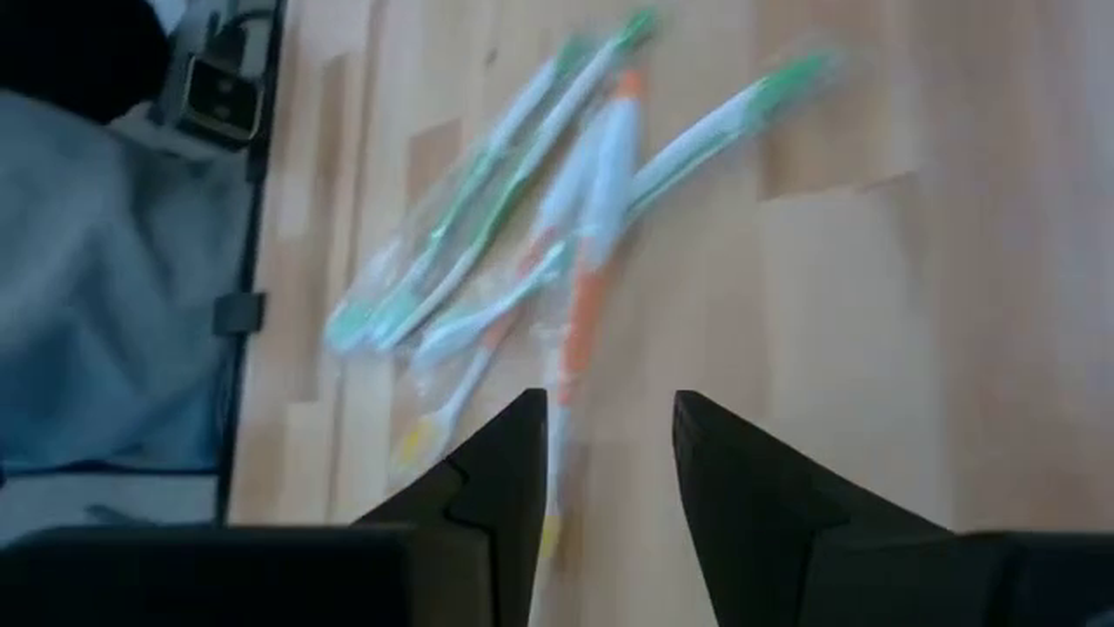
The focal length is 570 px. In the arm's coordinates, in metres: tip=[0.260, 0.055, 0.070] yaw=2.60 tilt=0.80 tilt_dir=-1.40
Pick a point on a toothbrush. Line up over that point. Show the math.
Toothbrush: pixel (404, 316)
Where the gripper would land: (741, 422)
Gap right in the picture ≈ -0.150 m
Gap up in the picture ≈ 0.050 m
Picture right, in the arm's axes = (cos(yaw), sin(yaw)) = (cos(2.60), sin(2.60)) = (-0.857, 0.516)
Picture up, in the arm's axes = (-sin(yaw), cos(yaw)) = (-0.516, -0.857)
Move = gap right * picture right + gap up * picture up = -0.150 * (-0.857, 0.516) + 0.050 * (-0.516, -0.857) = (0.103, -0.120) m
New position = tip + move = (0.260, 0.055) + (0.103, -0.120) = (0.363, -0.065) m
Distance to move = sqrt(0.103^2 + (-0.120)^2) = 0.158 m
Lined up before the move (within 0.02 m)? 0.158 >= 0.02, so no
